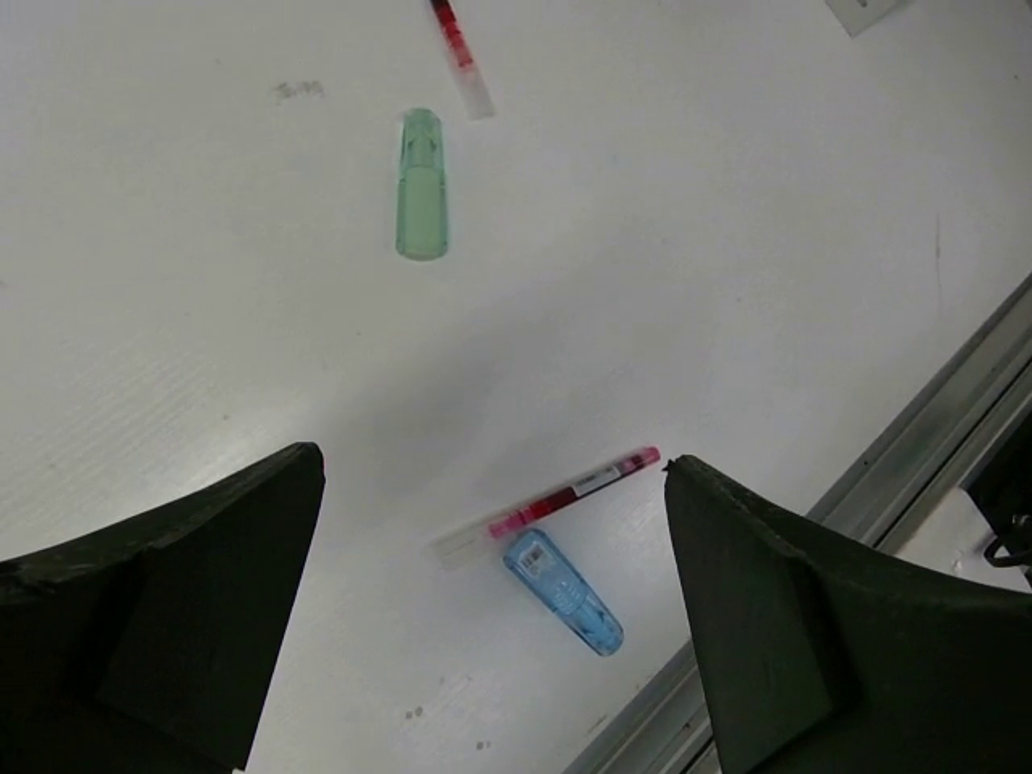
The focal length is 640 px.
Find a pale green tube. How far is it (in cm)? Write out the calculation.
Location: (421, 186)
Edges: (421, 108), (421, 260)
Span in the image = 260 - 108 = 152 px
Physical span: about 8.7 cm
Distance from the camera = focal length * physical span / span in the image = 640 * 8.7 / 152 = 36.6 cm
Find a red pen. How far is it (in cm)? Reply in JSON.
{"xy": [573, 489], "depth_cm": 35.6}
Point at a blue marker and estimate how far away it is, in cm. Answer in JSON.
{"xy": [565, 594], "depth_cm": 34.2}
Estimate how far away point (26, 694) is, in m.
0.063
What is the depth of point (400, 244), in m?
0.343
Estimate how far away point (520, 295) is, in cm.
36.5
